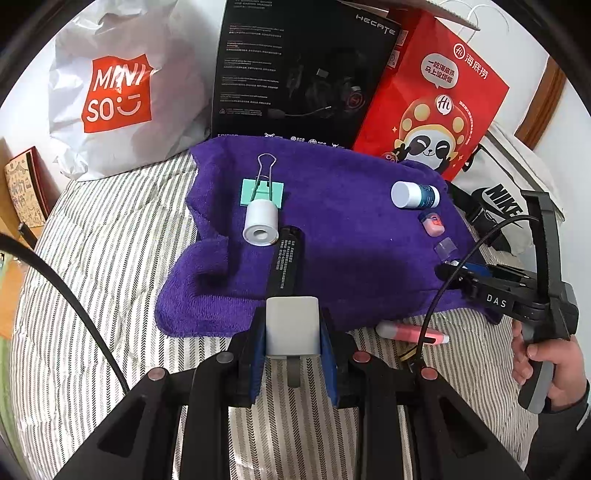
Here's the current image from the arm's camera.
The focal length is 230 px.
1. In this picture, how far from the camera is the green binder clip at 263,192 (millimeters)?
218 mm.
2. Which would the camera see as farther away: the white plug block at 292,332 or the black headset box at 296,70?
The black headset box.
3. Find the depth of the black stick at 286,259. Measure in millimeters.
181 mm.
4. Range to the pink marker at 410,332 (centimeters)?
16.9 cm.
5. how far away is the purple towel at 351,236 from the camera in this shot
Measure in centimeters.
22.9 cm.
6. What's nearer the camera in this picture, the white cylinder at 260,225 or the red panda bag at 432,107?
The white cylinder.
